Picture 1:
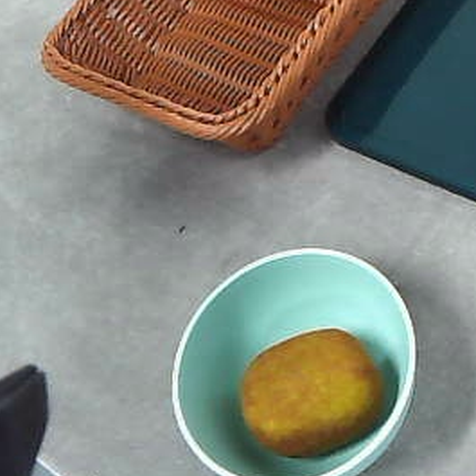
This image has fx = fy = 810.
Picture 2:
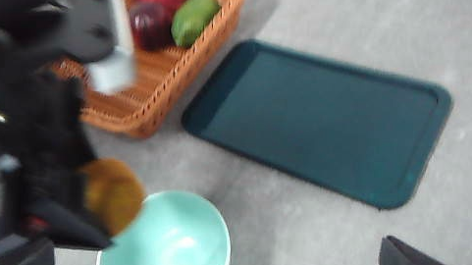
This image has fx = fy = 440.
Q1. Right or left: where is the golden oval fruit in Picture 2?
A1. Left

